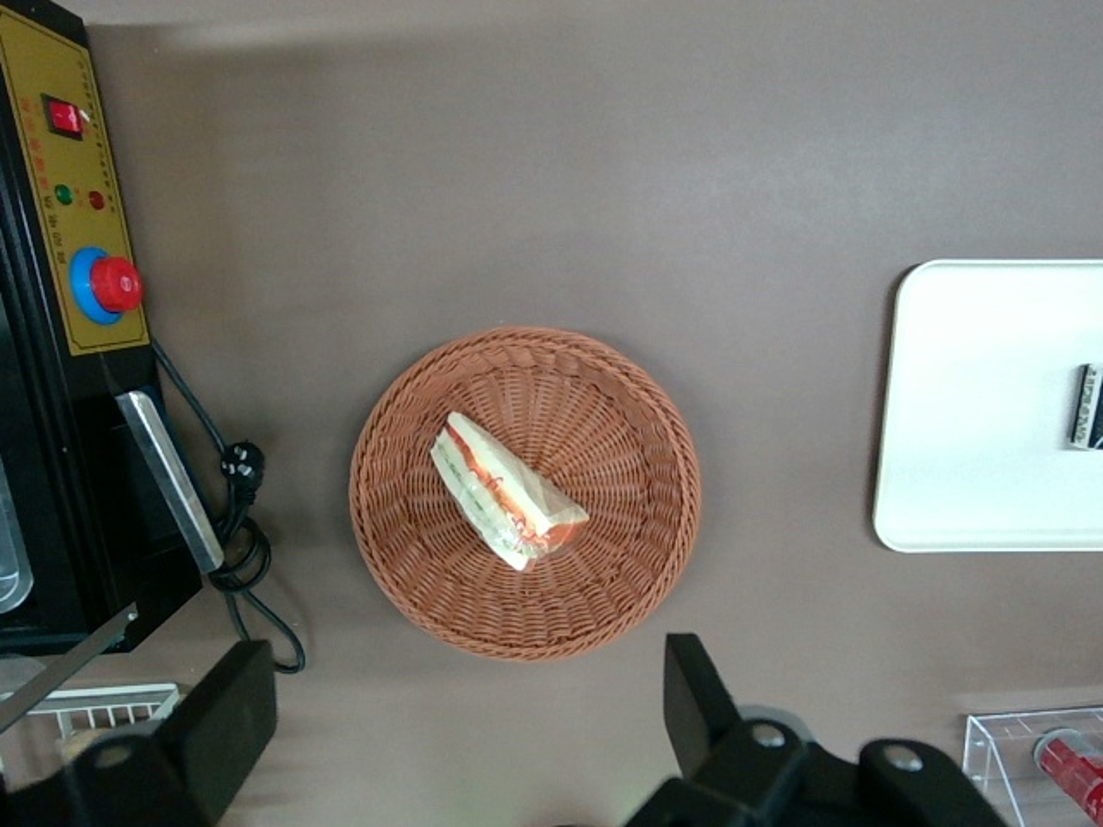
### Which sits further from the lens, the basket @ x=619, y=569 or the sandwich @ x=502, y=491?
The basket

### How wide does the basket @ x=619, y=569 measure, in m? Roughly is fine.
0.29 m

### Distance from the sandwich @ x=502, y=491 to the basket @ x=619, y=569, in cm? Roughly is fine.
16 cm

